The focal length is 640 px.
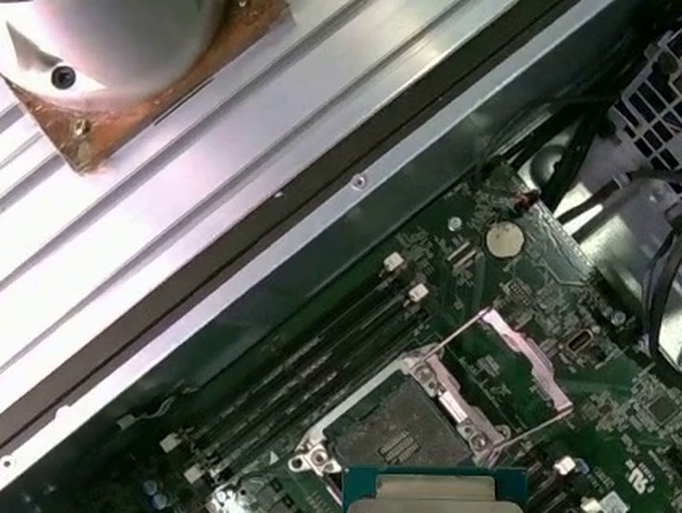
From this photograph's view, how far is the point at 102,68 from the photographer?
0.353 m

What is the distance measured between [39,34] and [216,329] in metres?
0.174

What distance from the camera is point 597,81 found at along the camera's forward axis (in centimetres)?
34.6

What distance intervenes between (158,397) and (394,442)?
122 millimetres

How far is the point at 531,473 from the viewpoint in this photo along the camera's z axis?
1.046 feet

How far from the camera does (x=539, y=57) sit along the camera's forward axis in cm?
20.1

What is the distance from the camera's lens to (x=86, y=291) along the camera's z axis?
0.384 meters

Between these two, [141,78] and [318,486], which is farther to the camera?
[141,78]

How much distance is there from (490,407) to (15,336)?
0.275 m

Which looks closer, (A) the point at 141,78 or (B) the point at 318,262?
(B) the point at 318,262

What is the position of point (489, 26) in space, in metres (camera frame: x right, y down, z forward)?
(0.047, -0.072, 0.203)

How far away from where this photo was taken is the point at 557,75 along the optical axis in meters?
0.272

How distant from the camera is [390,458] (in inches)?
12.80

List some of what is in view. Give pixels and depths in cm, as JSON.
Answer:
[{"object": "cpu cover", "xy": [516, 370], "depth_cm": 33.0}]

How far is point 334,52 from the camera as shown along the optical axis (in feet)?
1.273

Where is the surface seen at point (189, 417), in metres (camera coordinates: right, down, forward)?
(-0.080, 0.086, 0.343)

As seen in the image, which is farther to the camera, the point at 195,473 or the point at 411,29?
the point at 411,29

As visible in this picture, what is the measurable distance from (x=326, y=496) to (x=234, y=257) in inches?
7.19
